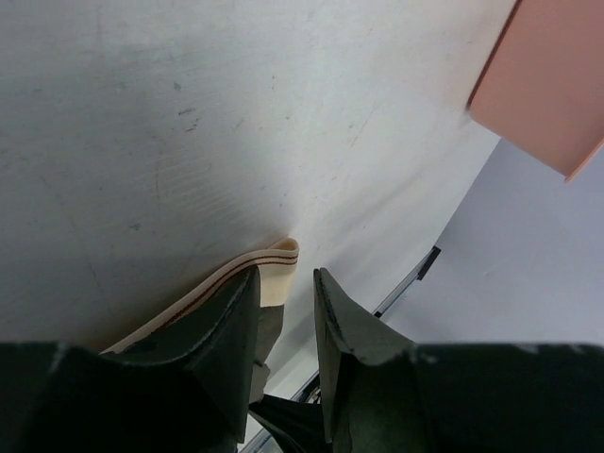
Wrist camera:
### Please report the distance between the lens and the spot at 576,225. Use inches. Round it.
Its depth is about 22 inches.

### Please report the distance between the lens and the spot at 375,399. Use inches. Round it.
Its depth is about 2 inches.

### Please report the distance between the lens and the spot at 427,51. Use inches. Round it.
Its depth is about 6 inches.

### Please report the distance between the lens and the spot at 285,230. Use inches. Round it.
Its depth is about 6 inches.

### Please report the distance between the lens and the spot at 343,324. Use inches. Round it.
Its depth is about 3 inches.

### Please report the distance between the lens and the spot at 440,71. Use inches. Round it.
Its depth is about 7 inches.

